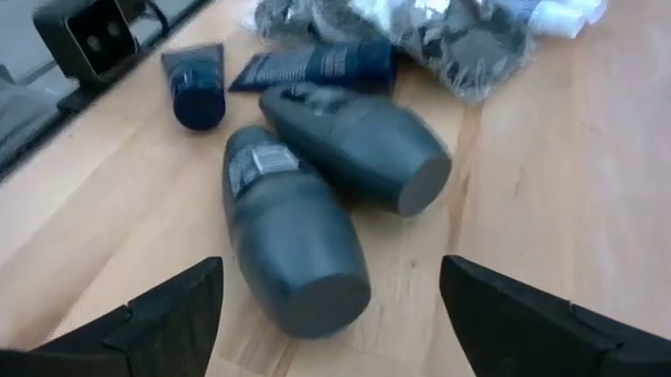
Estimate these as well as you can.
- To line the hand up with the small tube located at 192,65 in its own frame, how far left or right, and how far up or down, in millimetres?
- Left by 71 mm; up by 54 mm.
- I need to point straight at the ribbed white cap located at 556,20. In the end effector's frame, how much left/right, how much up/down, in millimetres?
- Right by 160 mm; up by 82 mm.
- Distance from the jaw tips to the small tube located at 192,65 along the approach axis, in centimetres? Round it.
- Approximately 14 cm.
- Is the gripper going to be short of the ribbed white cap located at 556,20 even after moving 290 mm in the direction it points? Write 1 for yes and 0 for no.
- 0
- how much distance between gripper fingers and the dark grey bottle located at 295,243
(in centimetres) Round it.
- Approximately 2 cm.
